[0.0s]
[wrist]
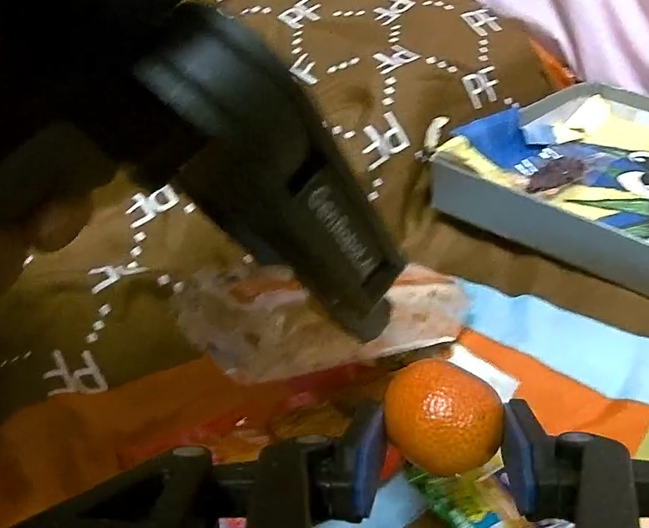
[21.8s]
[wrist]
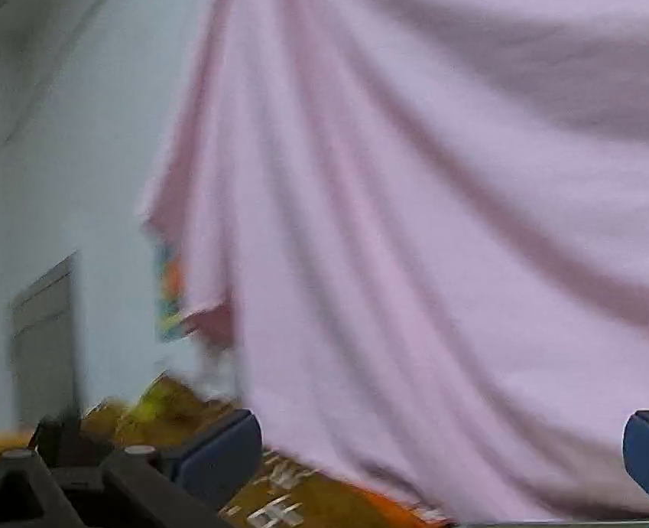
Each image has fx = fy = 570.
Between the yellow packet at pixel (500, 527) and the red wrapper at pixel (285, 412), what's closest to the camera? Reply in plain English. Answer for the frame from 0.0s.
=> The yellow packet sits closer.
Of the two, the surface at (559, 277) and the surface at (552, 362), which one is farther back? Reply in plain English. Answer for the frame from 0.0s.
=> The surface at (559, 277), it's more distant.
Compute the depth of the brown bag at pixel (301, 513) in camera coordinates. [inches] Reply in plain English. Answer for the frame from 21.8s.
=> 13.9 inches, roughly.
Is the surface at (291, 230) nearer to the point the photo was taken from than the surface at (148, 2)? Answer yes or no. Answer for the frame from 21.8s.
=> Yes
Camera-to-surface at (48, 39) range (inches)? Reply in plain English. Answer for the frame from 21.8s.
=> Approximately 76.3 inches.
